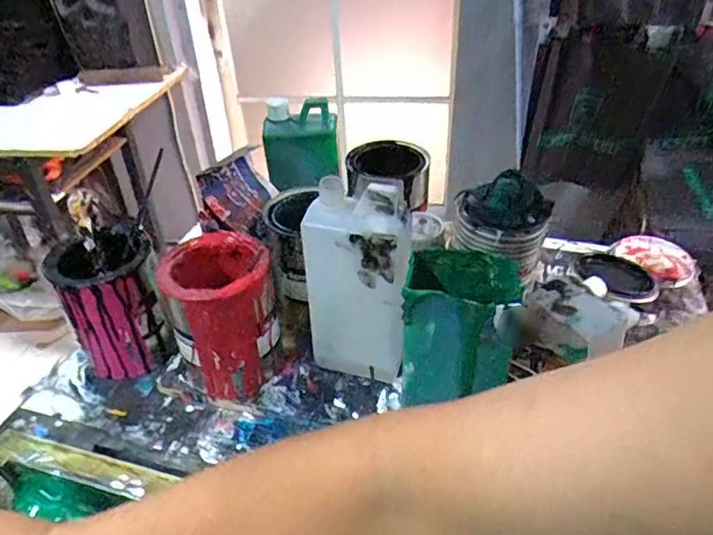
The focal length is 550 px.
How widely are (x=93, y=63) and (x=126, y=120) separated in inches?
10.26

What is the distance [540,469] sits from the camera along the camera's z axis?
0.243 metres

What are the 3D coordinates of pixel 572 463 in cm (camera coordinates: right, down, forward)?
(9.4, 8.5, 23.6)

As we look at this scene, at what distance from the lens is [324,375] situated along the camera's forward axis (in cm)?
60.6

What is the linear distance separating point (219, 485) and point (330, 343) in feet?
0.866

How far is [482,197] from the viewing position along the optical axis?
619mm

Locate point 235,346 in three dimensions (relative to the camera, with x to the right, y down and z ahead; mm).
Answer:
(-121, 80, 547)

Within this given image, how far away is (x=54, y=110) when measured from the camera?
1702 millimetres

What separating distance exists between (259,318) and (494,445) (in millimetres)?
326

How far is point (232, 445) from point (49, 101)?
5.127ft

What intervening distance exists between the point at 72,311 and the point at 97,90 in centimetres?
139.0

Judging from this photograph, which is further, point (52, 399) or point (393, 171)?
point (393, 171)

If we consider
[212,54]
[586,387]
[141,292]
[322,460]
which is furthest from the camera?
[212,54]

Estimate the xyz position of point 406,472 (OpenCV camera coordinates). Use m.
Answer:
(0.027, 0.111, 0.294)

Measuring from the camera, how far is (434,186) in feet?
7.675

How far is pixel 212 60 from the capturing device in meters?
2.010

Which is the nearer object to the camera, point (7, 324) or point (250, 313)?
point (250, 313)

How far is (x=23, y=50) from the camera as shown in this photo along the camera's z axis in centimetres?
160.7

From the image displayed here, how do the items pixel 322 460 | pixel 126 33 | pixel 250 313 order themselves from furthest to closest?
pixel 126 33, pixel 250 313, pixel 322 460

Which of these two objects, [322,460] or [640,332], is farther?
[640,332]

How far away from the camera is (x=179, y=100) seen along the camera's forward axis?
79.69 inches

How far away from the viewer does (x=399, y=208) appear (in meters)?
0.499

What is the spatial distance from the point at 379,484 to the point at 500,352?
186mm
